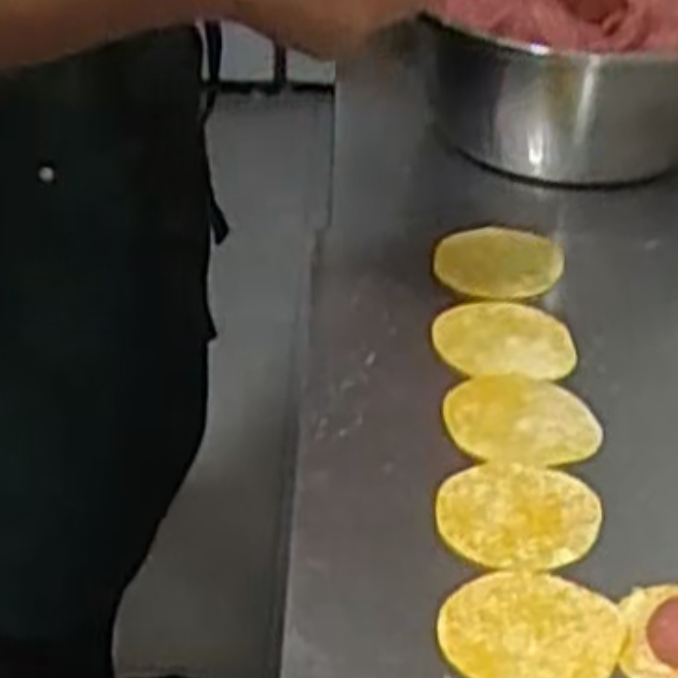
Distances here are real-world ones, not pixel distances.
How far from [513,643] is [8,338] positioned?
0.531 meters

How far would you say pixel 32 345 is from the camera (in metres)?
1.008

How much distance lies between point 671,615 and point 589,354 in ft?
0.719

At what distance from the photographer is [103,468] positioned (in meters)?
1.054

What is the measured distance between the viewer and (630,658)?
618 mm

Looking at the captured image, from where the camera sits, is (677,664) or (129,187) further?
(129,187)

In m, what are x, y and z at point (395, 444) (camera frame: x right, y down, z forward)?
(0.032, 0.059, 0.748)

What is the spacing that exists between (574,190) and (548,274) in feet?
0.346

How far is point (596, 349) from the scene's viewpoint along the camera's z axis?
81.8 cm

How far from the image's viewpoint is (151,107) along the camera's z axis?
2.614 ft

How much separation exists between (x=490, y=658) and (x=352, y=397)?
207 mm

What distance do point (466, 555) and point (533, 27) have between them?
0.429 m

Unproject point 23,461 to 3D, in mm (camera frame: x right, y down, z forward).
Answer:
(-254, 97, 1049)

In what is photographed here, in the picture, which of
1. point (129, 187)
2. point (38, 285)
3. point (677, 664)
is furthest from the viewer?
point (38, 285)

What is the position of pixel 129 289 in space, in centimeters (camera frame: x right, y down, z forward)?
(-15.3, -3.6, 97.1)

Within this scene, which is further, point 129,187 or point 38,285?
point 38,285

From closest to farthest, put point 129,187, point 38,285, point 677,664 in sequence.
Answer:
point 677,664 < point 129,187 < point 38,285

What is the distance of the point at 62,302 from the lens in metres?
0.989

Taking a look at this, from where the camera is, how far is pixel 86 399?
103.1 centimetres

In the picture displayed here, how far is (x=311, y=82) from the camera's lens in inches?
100.23

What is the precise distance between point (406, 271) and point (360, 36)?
7.58 inches

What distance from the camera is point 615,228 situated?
92.9 cm
